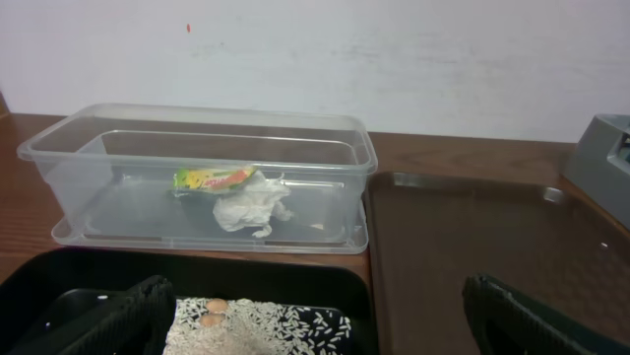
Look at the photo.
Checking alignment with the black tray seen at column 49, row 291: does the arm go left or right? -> left
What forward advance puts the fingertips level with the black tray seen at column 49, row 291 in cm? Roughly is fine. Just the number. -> 12
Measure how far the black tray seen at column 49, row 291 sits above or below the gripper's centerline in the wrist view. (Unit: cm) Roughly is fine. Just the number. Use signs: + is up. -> -13
